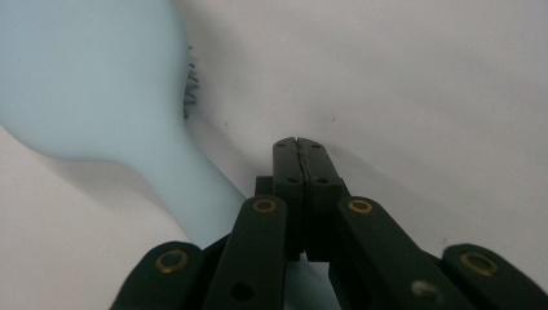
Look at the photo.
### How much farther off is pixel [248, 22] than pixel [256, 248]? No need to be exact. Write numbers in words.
three inches

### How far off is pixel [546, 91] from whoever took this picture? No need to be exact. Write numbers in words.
four inches

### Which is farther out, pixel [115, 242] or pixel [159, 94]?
pixel [115, 242]

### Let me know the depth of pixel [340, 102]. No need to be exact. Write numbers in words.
five inches

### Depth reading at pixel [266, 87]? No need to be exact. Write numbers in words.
five inches

